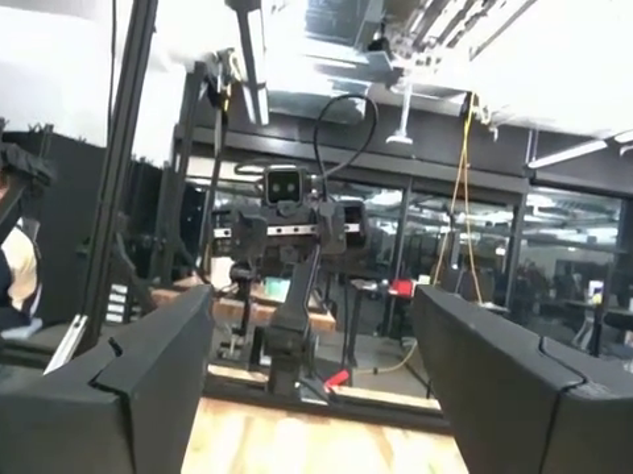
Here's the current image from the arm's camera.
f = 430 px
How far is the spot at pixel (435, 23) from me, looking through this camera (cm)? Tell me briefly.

Along the camera's viewing axis, the spot at pixel (435, 23) is 306.5cm out.

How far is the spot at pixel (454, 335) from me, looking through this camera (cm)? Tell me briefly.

Along the camera's viewing axis, the spot at pixel (454, 335) is 8.8cm out.

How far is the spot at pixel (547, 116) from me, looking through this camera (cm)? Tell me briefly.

Along the camera's viewing axis, the spot at pixel (547, 116) is 448.5cm out.

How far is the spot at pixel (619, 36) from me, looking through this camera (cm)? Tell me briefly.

Along the camera's viewing axis, the spot at pixel (619, 36) is 340.1cm out.

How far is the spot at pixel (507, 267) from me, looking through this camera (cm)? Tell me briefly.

Along the camera's viewing axis, the spot at pixel (507, 267) is 469.7cm out.

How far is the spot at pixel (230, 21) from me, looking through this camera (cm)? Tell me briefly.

Along the camera's viewing axis, the spot at pixel (230, 21) is 306.1cm out.

